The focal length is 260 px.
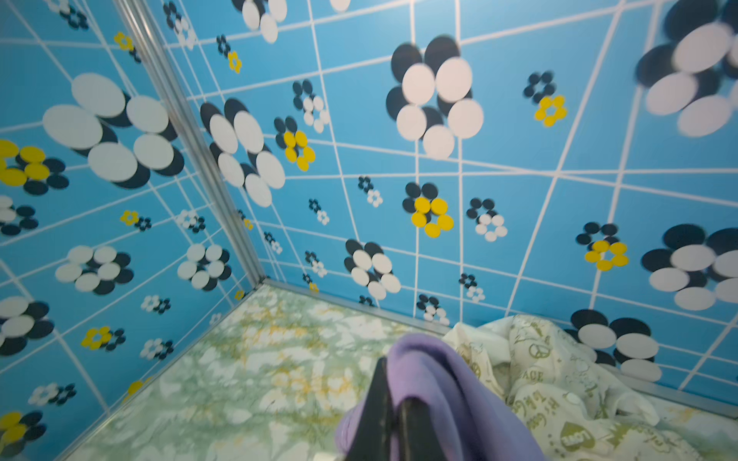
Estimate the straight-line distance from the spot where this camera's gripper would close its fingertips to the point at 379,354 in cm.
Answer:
52.8

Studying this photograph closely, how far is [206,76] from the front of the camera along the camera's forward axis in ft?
1.924

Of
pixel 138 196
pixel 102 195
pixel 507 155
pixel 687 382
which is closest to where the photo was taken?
pixel 507 155

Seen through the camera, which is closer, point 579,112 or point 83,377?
point 579,112

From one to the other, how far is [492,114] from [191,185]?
768 millimetres

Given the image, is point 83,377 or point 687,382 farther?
point 83,377

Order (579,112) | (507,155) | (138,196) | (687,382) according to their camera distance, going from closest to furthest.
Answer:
(579,112) → (507,155) → (687,382) → (138,196)

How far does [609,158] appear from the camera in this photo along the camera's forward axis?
13.86 inches

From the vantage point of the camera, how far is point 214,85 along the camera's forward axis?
0.589 m

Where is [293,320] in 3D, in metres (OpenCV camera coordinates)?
(-0.258, 0.249, 0.696)

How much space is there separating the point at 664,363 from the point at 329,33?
78.4 cm

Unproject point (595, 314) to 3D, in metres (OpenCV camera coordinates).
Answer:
(0.368, 0.154, 0.461)

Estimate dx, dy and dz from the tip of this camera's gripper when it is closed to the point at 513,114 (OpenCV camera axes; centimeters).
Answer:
(18.2, -19.9, 28.3)

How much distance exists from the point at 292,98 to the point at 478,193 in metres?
0.408

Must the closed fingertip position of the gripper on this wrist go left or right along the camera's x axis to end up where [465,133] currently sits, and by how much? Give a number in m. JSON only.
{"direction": "right", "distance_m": 0.124}

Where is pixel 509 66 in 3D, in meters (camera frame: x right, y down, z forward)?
(0.164, -0.201, 0.354)

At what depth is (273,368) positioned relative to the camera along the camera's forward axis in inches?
23.06

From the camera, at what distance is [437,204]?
50.0 centimetres

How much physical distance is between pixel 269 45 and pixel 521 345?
2.205ft

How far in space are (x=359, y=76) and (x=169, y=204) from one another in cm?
59.3

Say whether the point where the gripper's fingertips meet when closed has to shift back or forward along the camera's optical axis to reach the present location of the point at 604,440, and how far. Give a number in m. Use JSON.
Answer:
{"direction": "forward", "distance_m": 0.154}

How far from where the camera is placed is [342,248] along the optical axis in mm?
677

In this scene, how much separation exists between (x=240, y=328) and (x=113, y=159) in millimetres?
467

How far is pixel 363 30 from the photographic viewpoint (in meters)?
0.412

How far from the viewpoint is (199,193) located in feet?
2.377

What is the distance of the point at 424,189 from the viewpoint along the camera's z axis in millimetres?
496

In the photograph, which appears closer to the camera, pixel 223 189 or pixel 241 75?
pixel 241 75
